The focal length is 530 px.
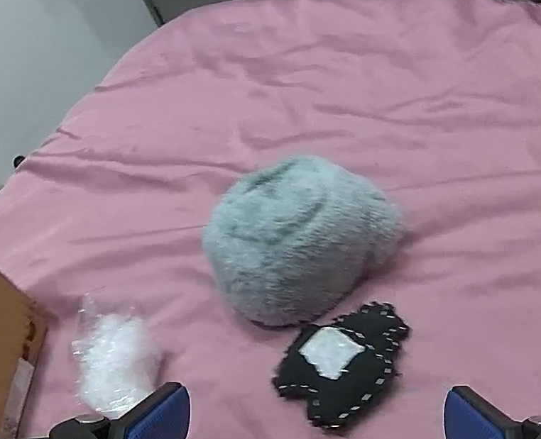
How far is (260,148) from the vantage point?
0.415 meters

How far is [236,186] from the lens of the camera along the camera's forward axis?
0.296 meters

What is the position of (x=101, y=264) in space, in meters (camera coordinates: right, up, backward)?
(-0.130, -0.033, -0.392)

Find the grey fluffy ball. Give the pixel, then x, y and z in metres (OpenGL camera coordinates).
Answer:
(297, 248), at (0.012, -0.013, -0.243)

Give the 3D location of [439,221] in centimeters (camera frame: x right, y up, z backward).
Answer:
(9.6, 0.0, -29.2)

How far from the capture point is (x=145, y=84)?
0.584m

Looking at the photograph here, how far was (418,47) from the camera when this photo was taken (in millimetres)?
431

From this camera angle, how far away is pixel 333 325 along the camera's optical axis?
25.6cm

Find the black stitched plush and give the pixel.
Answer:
[343, 362]

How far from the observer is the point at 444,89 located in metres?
0.382

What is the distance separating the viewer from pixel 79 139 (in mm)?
569

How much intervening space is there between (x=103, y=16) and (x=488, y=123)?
1.542m

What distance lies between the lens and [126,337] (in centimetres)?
28.0

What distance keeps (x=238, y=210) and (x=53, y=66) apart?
1.470 metres

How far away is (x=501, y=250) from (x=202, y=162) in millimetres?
255

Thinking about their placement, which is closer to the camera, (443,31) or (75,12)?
(443,31)

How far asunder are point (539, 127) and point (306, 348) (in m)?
0.214

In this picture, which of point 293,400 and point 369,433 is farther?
point 293,400

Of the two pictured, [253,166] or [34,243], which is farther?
[34,243]
